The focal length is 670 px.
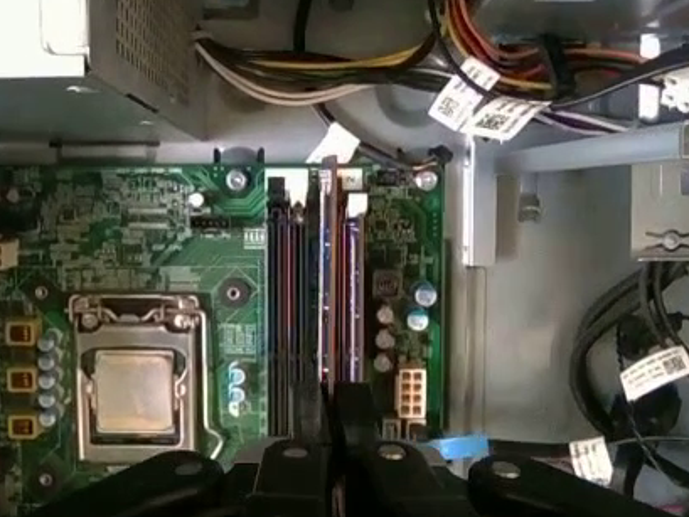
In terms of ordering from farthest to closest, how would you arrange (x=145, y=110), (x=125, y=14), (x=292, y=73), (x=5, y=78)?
(x=292, y=73), (x=145, y=110), (x=125, y=14), (x=5, y=78)

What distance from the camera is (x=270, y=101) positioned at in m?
0.243

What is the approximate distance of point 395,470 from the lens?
0.378 feet

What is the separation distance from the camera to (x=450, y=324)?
0.899 feet

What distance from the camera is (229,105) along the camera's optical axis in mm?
257

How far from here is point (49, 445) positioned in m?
0.256

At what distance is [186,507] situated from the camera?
0.104m

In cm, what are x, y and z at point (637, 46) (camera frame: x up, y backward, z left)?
(8.2, -26.4, -11.3)

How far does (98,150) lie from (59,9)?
15.2 cm

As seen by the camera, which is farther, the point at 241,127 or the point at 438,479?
the point at 241,127

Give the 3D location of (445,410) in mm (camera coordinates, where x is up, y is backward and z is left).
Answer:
(-61, -277, -40)

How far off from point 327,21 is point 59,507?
210mm

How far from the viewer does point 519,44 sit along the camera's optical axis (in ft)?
0.796

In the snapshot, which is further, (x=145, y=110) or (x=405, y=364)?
(x=405, y=364)

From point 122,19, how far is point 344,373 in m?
0.167

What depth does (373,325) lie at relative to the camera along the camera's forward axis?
261 millimetres

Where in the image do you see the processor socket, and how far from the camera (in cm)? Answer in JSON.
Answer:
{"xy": [135, 394], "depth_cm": 25.1}

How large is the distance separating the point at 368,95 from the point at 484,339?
11.0 cm
